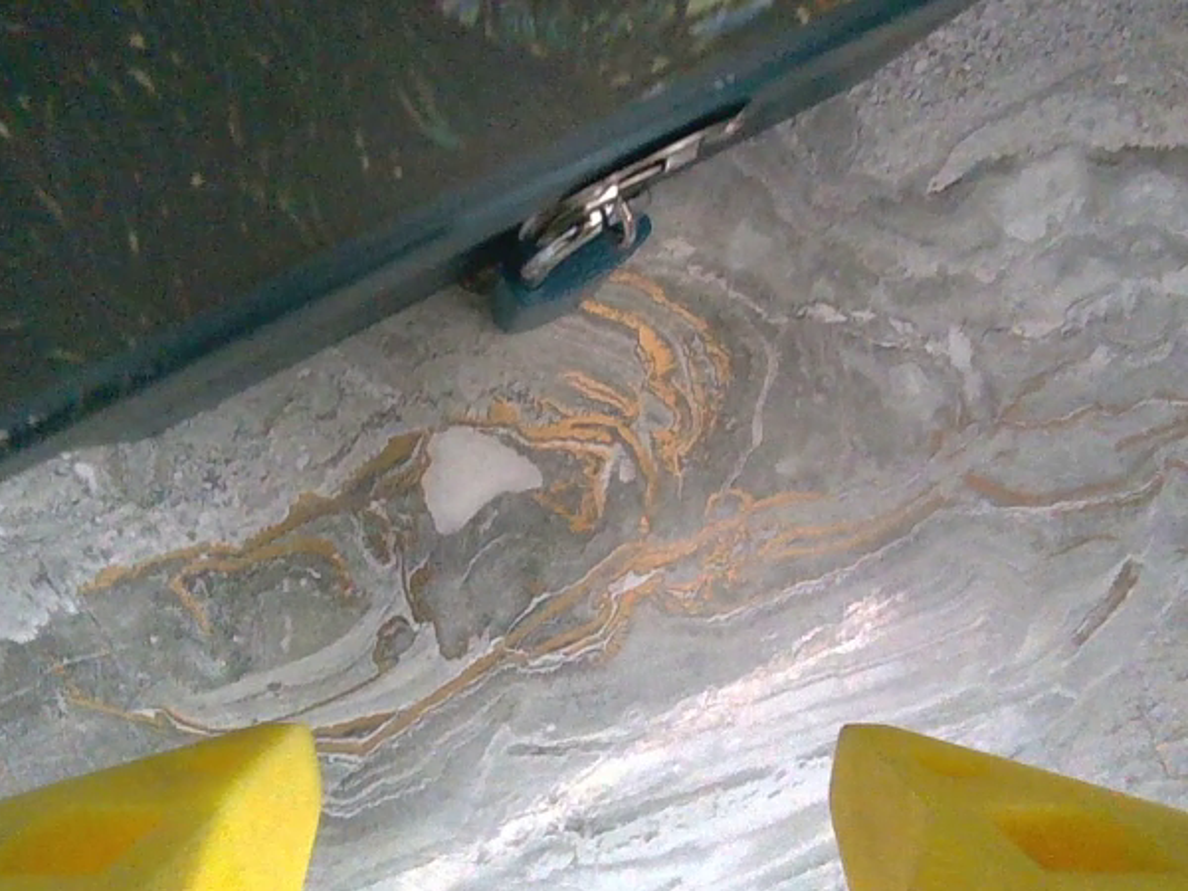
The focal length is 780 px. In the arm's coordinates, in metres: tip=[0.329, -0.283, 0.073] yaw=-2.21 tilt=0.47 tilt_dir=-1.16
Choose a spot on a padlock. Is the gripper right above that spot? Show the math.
Padlock: pixel (565, 274)
Spot straight below the gripper: (493, 643)
Offset right in the image ≈ 0.006 m
Offset up in the image ≈ 0.063 m
Image right, in the arm's axes = (cos(yaw), sin(yaw)) = (cos(-2.21), sin(-2.21)) = (-0.597, -0.803)
Image up, in the arm's axes = (-sin(yaw), cos(yaw)) = (0.803, -0.597)
Move = offset right * image right + offset up * image up = 0.006 * (-0.597, -0.803) + 0.063 * (0.803, -0.597) = (0.047, -0.042) m
Target = tip + move = (0.329, -0.283) + (0.047, -0.042) = (0.376, -0.325) m
Distance to move = sqrt(0.047^2 + (-0.042)^2) = 0.063 m
Lined up (within 0.02 m)? 0.063 >= 0.02, so no
